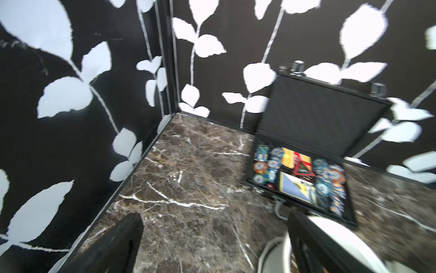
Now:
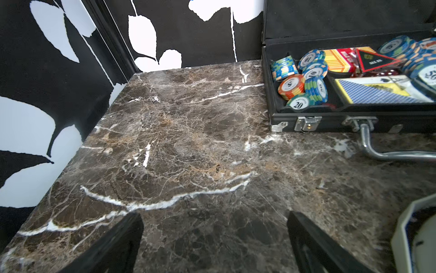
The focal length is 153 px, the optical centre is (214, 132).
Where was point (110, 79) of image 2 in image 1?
[163, 113]
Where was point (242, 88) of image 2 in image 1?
[237, 153]
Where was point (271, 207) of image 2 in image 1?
[229, 222]
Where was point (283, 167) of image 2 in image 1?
[240, 207]
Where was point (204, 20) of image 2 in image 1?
[228, 103]
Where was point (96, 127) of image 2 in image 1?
[153, 147]
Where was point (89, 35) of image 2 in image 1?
[162, 90]
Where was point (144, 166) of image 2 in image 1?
[178, 182]
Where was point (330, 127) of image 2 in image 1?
[267, 196]
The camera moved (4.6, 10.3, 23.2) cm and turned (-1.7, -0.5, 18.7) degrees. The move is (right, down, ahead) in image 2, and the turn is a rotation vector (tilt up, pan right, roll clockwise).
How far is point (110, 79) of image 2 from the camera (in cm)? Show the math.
Same point in image 1: (163, 113)
Lens distortion: small
With the camera's turn undone = (163, 113) rotated by (1.7, 0.5, -18.7) degrees = (160, 126)
Shift in x = 160 - 110 = 50 px
Pixels from centre = 160 - 214 = -54 px
Depth = (focal length × move right - pixels from centre × move ahead) / shift = (153 × 4.6 - (-54) × 23.2) / 50 = (703.8 - (-1252.8)) / 50 = 1956.6 / 50 = 39.1 cm
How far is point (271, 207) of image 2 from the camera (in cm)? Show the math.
Same point in image 1: (229, 222)
Lens distortion: small, but non-square pixels can throw off triangulation
Estimated depth ≈ 16.0 cm
